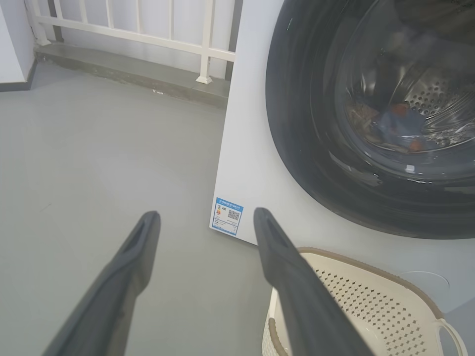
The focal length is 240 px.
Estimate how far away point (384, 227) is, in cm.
37.9
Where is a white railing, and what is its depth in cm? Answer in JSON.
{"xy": [204, 50], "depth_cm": 112.1}
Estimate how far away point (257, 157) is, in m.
0.447
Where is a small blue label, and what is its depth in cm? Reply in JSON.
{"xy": [227, 210], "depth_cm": 56.6}
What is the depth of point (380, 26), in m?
0.298
